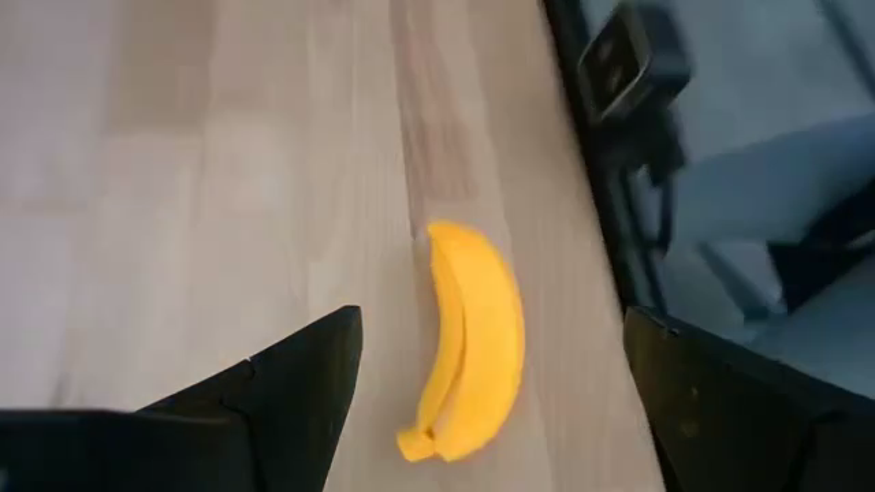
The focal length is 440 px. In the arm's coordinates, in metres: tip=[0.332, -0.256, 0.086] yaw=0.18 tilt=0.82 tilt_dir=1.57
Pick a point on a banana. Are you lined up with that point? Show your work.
Banana: pixel (469, 394)
Going straight down, the gripper lands at: (444, 367)
Gap right in the picture ≈ 0.006 m
Gap up in the picture ≈ -0.010 m
Picture right, in the arm's axes = (cos(yaw), sin(yaw)) = (cos(0.18), sin(0.18)) = (0.984, 0.179)
Picture up, in the arm's axes = (-sin(yaw), cos(yaw)) = (-0.179, 0.984)
Move = gap right * picture right + gap up * picture up = 0.006 * (0.984, 0.179) + (-0.010) * (-0.179, 0.984) = (0.008, -0.009) m
Target = tip + move = (0.332, -0.256) + (0.008, -0.009) = (0.340, -0.265) m
Length of the move = sqrt(0.008^2 + (-0.009)^2) = 0.012 m
Lined up (within 0.02 m)? 0.012 < 0.02, so yes
